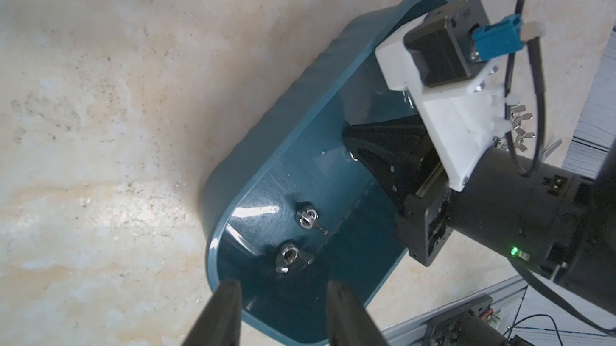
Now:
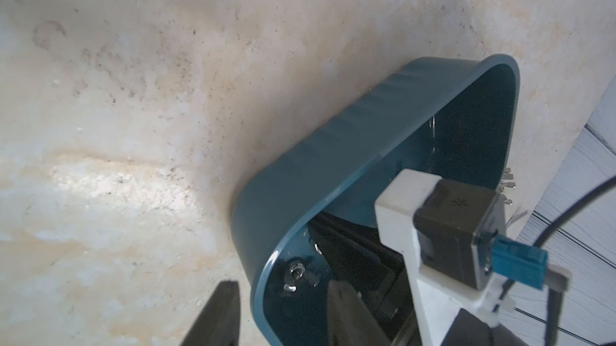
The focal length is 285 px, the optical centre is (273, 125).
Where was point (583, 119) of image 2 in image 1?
[607, 23]
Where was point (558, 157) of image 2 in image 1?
[587, 72]
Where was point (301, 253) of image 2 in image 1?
[292, 235]
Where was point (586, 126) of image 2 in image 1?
[615, 30]
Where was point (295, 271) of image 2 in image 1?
[288, 253]
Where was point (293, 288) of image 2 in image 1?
[285, 269]
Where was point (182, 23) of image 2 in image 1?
[94, 54]
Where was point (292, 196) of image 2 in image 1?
[232, 182]
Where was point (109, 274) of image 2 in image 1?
[100, 288]
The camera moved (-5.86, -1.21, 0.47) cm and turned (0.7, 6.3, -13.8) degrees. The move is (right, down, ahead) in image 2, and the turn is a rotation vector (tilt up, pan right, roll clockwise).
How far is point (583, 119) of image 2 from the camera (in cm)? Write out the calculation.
In image 1: (607, 23)
Lens distortion: small
Corrected for the turn = (607, 23) rotated by (-0.7, -6.3, 13.8) degrees = (552, 108)
Shift in x = 552 - 583 = -31 px
Pixels from centre = 552 - 273 = 279 px
Depth = (focal length * move right - pixels from centre * move ahead) / shift = (285 * (-5.86) - 279 * 0.47) / (-31) = (-1670.1 - 131.13) / (-31) = -1801.23 / (-31) = 58.1 cm
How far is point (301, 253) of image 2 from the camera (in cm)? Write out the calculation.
In image 1: (292, 235)
Lens distortion: small, but non-square pixels can throw off triangulation
Depth: about 24.7 cm
